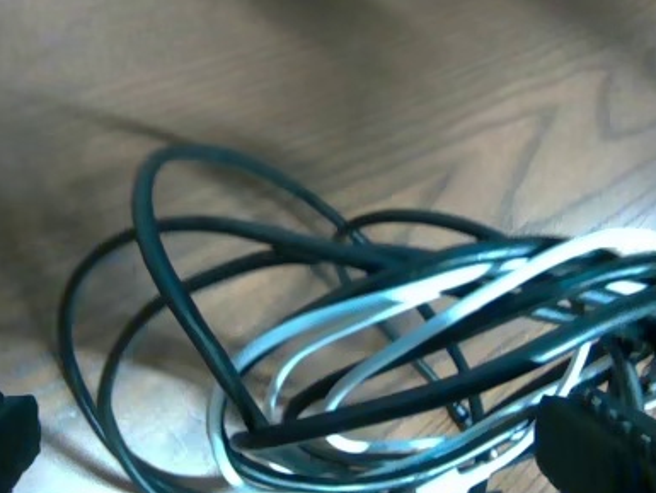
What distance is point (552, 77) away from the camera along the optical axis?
38.0cm

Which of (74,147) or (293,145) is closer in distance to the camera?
(74,147)

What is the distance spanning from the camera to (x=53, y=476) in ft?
0.60

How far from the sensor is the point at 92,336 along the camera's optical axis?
0.20 metres

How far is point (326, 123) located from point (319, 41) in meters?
0.05

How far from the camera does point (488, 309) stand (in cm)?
11.8

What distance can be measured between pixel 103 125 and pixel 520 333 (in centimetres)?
23.4

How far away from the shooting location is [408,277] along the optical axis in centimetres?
11.5

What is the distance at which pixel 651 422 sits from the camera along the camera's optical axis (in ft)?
0.27

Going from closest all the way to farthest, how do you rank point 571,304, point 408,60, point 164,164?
point 571,304 → point 164,164 → point 408,60

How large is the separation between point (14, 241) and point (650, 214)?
393 mm

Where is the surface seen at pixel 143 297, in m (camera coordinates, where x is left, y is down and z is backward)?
(0.071, 0.020, -0.210)

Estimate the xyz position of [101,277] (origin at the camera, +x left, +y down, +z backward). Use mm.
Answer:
(86, 12, -204)

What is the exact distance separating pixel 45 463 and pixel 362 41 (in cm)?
24.7

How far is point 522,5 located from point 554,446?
35.4cm

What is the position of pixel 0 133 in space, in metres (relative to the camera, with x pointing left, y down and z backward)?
(0.123, -0.042, -0.197)

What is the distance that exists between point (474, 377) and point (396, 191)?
18.4 cm

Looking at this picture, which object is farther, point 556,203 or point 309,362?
point 556,203

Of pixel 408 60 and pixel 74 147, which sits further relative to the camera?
pixel 408 60

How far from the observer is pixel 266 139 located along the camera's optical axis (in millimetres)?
255

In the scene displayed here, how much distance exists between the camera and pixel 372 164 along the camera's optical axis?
11.15 inches

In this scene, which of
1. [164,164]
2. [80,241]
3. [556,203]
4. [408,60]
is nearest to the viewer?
[80,241]

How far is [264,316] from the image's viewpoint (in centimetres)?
23.5
